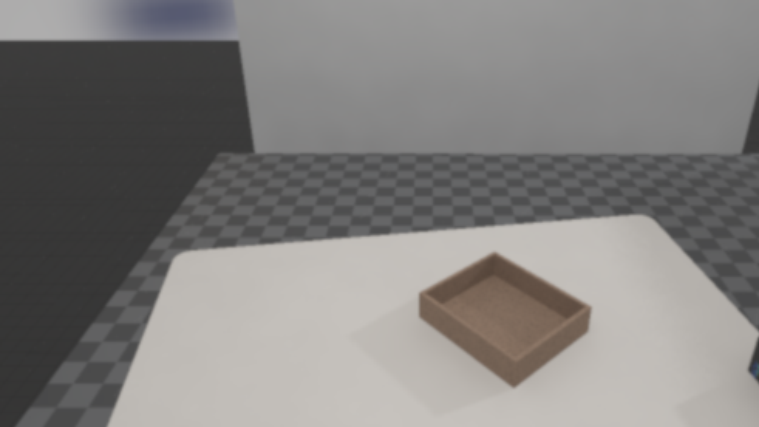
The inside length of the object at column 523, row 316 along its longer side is 9.5 cm.
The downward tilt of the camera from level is 30°.
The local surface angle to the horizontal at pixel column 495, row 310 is 0°.
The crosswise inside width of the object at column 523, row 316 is 8.1 cm.
